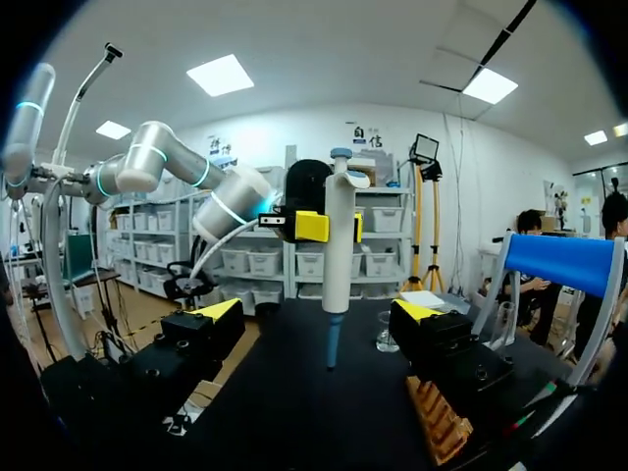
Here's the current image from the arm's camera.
Give the depth of point (271, 252) relative to the camera. About 1.93 m
Determine whether point (456, 184) is positioned farther from the camera than point (485, 287). Yep
Which is farther away in this picture, point (226, 293) or point (402, 107)? Point (402, 107)
So how far away from us is point (395, 249) in this picture? About 2.23 m
